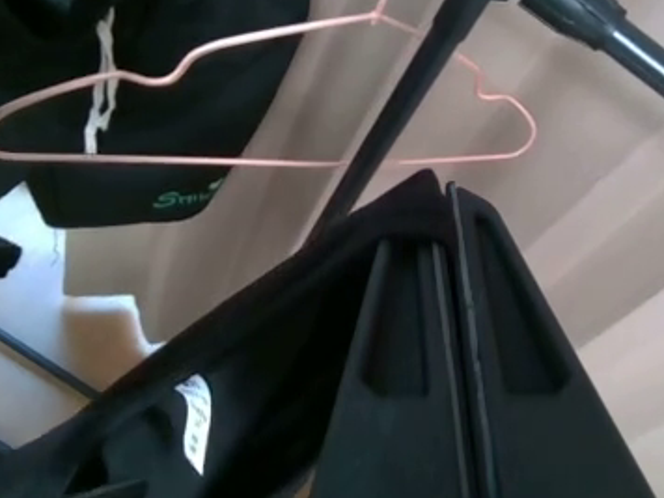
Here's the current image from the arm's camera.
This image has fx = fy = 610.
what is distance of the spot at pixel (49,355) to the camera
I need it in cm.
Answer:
about 131.5 centimetres
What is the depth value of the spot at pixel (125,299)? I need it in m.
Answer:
about 1.349 metres
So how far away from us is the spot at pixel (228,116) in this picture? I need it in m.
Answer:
about 0.676 metres
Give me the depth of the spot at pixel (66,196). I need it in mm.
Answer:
about 735 millimetres
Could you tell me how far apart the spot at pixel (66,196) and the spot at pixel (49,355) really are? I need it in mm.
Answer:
about 699 millimetres
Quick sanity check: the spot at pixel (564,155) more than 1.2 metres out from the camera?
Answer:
no
